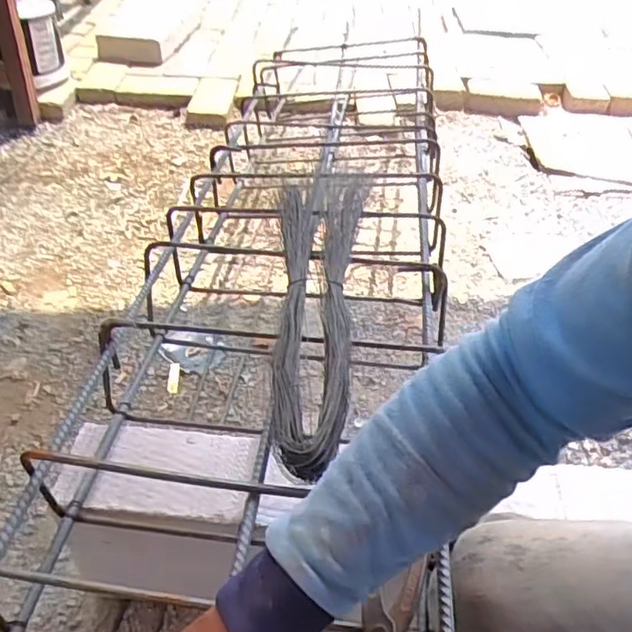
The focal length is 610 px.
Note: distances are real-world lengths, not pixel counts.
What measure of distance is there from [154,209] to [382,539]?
3.745 feet

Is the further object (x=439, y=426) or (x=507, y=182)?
(x=507, y=182)

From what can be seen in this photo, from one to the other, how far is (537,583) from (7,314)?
976 mm

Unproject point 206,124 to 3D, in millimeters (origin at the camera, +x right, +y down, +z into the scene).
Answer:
(-285, -500, 1598)

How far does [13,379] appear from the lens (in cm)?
98.2

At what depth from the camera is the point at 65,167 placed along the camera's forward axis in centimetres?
147.3

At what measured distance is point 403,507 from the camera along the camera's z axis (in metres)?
0.328

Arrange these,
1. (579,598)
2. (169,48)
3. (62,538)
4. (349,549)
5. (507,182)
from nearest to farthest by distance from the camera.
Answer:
(349,549) → (579,598) → (62,538) → (507,182) → (169,48)

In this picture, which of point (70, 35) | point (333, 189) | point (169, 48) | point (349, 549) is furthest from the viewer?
point (70, 35)

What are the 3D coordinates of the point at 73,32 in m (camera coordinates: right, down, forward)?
(-0.848, -0.991, 2.149)

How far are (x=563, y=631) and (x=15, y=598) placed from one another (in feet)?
1.984

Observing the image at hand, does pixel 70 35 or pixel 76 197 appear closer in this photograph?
pixel 76 197

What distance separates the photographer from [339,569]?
0.318 meters

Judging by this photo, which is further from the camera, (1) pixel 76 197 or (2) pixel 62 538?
(1) pixel 76 197

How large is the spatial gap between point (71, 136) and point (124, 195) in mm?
333

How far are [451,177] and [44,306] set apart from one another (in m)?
0.960

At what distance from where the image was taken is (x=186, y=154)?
4.988 ft

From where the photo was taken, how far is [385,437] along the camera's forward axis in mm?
342

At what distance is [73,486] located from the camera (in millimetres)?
591

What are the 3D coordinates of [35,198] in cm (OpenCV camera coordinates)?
(-62.5, -26.2, 136.7)

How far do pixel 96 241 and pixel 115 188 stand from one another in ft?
0.676

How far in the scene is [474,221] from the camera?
4.346ft

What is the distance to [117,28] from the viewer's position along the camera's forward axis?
2311 mm
